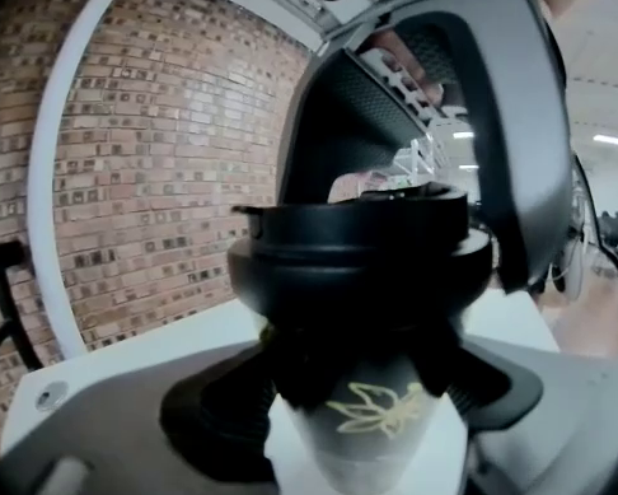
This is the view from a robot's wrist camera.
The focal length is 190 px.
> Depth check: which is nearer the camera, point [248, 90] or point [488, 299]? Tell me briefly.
Point [488, 299] sits closer.
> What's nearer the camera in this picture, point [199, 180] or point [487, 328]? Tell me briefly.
Closer: point [487, 328]
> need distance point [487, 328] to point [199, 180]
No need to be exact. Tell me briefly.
The distance is about 47 inches.
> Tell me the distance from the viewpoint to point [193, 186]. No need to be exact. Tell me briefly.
Depth: 35 inches.
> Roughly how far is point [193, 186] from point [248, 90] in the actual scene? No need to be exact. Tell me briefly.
About 26 inches, straight-line.
